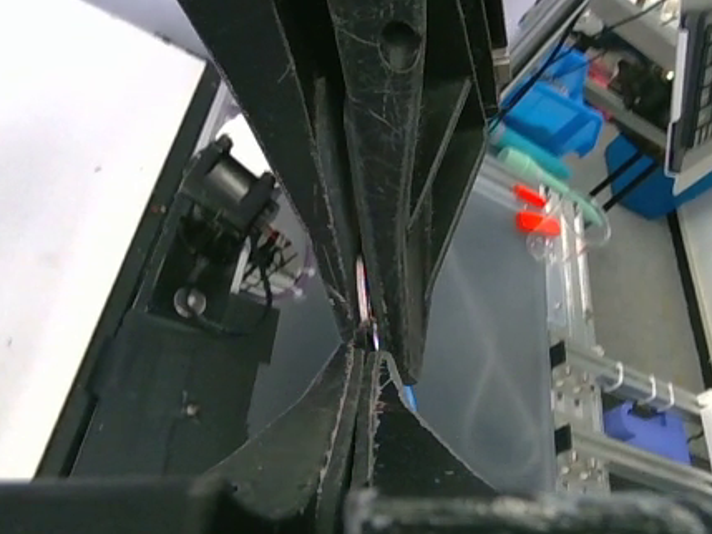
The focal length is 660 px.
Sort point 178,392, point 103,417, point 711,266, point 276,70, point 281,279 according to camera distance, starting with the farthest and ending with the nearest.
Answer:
point 711,266, point 281,279, point 178,392, point 103,417, point 276,70

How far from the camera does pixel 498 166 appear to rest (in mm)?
1003

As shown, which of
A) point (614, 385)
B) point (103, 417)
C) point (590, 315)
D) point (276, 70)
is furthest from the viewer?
point (590, 315)

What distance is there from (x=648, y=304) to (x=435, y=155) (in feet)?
8.29

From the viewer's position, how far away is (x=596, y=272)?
93.29 inches

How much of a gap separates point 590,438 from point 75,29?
0.76m

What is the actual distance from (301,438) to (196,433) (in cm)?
51.1

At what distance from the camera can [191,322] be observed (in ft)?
2.04

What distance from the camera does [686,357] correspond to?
2394mm

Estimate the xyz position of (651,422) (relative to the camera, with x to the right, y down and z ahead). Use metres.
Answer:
(0.411, 0.216, 0.881)

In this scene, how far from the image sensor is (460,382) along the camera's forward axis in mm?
766

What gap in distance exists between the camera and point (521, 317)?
871mm

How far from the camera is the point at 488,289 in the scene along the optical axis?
2.838 ft

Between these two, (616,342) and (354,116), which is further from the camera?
(616,342)

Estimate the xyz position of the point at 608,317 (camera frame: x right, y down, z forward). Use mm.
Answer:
(897, 180, 2270)

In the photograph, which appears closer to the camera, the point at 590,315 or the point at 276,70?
the point at 276,70

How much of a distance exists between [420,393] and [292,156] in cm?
61.2

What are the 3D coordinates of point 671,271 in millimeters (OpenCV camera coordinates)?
(1311, 17, 2643)

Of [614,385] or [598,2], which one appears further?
[614,385]

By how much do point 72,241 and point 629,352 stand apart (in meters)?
2.06

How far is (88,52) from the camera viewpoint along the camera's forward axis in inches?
28.58

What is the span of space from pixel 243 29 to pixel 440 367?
0.66 m

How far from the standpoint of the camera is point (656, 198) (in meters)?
2.67
